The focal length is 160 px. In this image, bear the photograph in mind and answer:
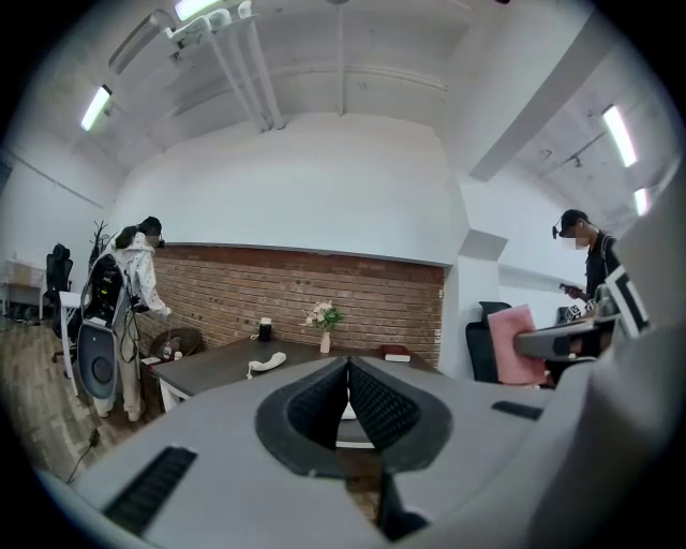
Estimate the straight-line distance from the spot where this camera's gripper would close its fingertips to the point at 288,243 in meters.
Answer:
1.104

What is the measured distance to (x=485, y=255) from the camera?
39.56 inches

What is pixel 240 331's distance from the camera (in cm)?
111.5

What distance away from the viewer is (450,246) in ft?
3.609

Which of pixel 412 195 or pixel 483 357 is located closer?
pixel 483 357

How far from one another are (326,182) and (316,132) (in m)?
0.714

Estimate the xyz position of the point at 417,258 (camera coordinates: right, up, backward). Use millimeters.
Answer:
(508, 122, -1086)

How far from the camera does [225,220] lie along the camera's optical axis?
1.124m

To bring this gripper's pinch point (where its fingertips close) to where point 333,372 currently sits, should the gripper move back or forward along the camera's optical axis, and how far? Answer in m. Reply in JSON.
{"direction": "back", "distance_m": 0.020}

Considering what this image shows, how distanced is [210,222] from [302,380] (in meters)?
1.646

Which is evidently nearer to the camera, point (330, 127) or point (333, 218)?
point (333, 218)

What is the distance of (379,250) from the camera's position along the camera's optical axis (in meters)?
1.093

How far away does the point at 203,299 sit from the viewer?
45.28 inches

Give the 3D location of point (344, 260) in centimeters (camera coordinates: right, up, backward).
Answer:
(-1.0, 12.3, -121.9)

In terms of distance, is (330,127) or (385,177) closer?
(385,177)

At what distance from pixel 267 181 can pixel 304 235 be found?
64.3cm

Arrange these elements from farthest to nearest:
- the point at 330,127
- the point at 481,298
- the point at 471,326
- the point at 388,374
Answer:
the point at 330,127 → the point at 481,298 → the point at 471,326 → the point at 388,374

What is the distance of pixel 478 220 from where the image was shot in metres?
0.904

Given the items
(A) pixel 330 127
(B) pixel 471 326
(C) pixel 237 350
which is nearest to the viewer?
(C) pixel 237 350

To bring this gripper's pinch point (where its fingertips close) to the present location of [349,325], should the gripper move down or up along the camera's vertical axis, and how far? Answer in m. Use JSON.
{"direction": "down", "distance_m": 0.306}

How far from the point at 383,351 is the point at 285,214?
1197mm

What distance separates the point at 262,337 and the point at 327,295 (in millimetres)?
547

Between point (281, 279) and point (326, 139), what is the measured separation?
1.360 meters

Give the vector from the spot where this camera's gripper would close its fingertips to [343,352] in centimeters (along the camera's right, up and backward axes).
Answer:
(-2.4, -45.1, -89.6)

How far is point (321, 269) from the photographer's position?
1.206m

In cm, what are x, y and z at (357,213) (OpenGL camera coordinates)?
(8.4, 45.5, -113.0)

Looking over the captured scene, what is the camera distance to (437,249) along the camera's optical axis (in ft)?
3.600
